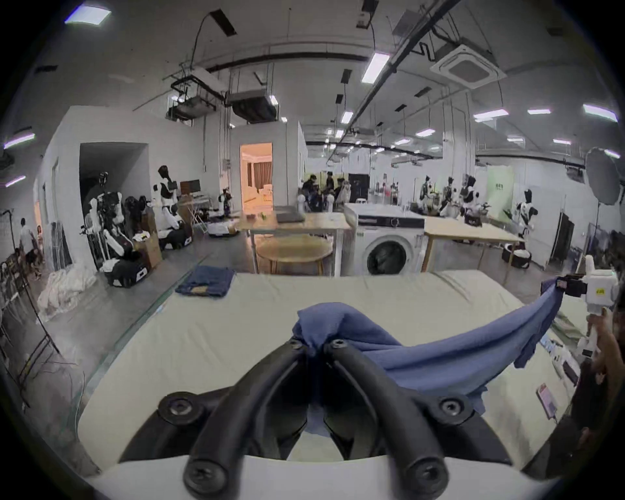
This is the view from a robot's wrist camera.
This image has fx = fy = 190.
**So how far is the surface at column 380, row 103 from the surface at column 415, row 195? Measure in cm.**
470.2 centimeters.

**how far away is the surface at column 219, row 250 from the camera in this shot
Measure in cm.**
285.2 centimeters.

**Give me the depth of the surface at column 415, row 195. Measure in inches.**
254.3 inches.

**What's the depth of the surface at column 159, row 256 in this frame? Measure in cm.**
226.5 centimeters.

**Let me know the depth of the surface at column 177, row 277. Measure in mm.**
1935 millimeters.

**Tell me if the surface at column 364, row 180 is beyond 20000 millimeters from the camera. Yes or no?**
No.

